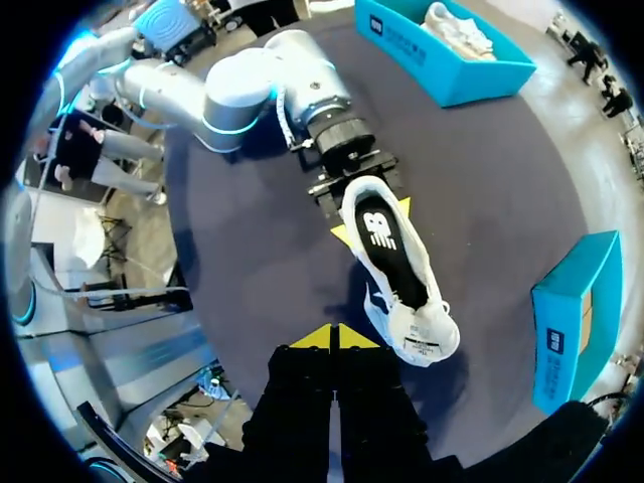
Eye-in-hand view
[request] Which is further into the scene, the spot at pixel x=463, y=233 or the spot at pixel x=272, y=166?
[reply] The spot at pixel x=272, y=166
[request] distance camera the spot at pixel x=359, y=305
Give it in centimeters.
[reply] About 32.7 cm
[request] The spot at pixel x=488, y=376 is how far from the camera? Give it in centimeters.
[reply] About 28.5 cm
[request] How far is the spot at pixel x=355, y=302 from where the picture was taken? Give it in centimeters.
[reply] About 32.8 cm
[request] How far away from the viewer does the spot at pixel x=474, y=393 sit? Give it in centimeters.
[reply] About 28.6 cm
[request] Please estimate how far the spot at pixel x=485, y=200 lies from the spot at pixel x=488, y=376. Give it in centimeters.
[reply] About 35.0 cm
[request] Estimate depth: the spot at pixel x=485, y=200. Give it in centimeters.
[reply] About 30.6 cm
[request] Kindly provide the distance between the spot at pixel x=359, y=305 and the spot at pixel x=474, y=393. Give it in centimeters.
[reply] About 32.7 cm
